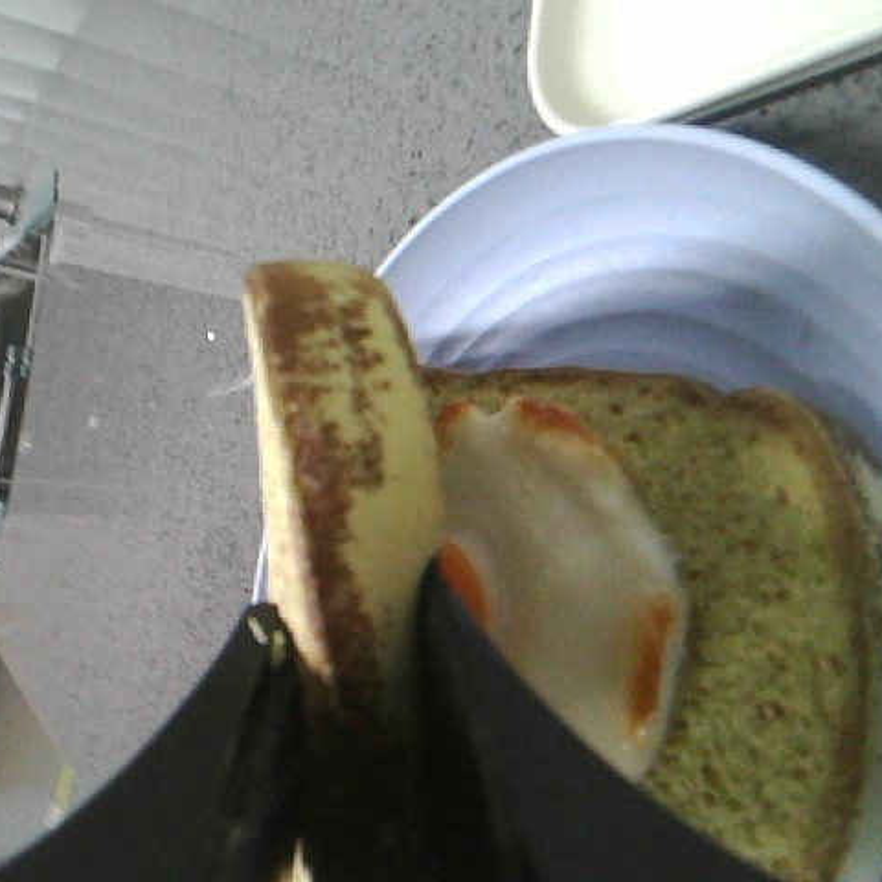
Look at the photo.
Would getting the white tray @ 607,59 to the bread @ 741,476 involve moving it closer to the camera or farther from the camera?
Closer
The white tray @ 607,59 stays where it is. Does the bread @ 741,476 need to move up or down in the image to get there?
Up
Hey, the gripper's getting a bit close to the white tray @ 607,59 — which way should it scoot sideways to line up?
Right
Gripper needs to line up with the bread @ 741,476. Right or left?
Right
